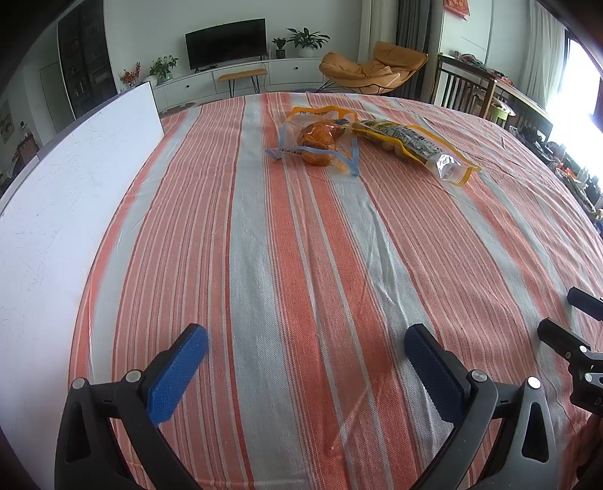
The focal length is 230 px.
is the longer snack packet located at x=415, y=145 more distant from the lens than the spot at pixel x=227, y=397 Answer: yes
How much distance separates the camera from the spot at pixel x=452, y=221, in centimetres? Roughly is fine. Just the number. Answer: 16
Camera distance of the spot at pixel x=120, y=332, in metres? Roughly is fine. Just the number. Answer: 0.11
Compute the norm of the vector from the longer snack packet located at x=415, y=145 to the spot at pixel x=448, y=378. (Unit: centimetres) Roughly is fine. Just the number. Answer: 21
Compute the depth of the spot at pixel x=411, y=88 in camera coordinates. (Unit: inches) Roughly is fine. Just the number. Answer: 65
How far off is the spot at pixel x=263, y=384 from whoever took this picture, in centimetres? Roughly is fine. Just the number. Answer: 10
